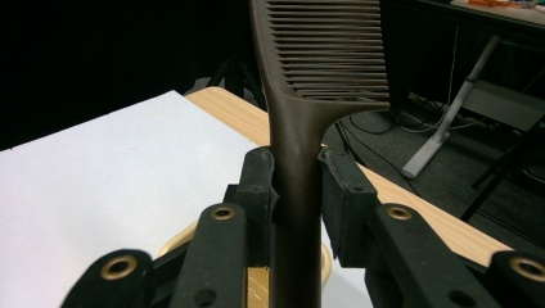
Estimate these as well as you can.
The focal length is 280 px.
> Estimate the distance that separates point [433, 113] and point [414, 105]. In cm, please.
Just about 14.0 cm.
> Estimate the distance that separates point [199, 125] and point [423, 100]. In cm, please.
Just about 165.1 cm.
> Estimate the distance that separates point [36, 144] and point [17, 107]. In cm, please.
Just about 46.2 cm.
